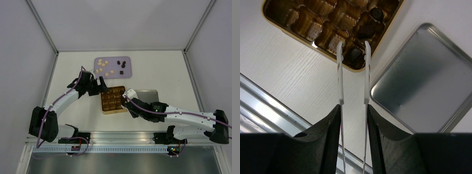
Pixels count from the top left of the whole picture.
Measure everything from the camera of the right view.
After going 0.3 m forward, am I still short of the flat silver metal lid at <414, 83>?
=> No.
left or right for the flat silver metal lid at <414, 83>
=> Right.
